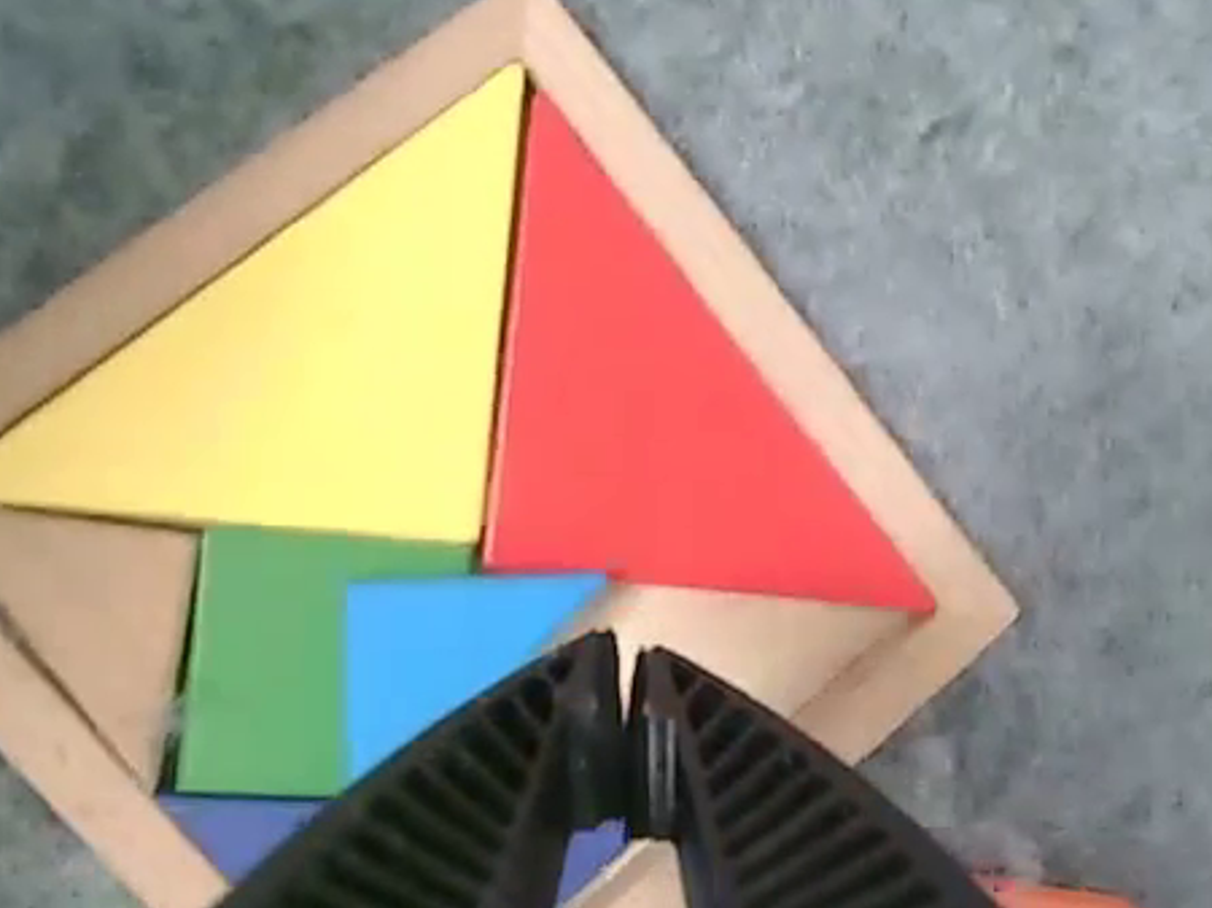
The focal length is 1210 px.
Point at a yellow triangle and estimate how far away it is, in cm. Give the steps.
Position in the image: (311, 394)
Endpoints: (224, 272), (417, 538)
Size in pixels = √((417 − 224)² + (538 − 272)²) = 329 px
Real size ≈ 4.4 cm
Depth = focal length × real size ÷ size in pixels = 1210 × 4.4 ÷ 329 = 16.2 cm
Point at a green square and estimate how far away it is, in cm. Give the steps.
Position in the image: (265, 672)
Endpoints: (312, 795), (336, 534)
Size in pixels = √((336 − 312)² + (795 − 534)²) = 262 px
Real size ≈ 3.6 cm
Depth = focal length × real size ÷ size in pixels = 1210 × 3.6 ÷ 262 = 16.6 cm
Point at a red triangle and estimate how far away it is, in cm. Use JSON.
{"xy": [653, 462], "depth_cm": 17.7}
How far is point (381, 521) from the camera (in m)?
0.17
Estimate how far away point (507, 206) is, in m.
0.17
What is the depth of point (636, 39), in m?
0.19
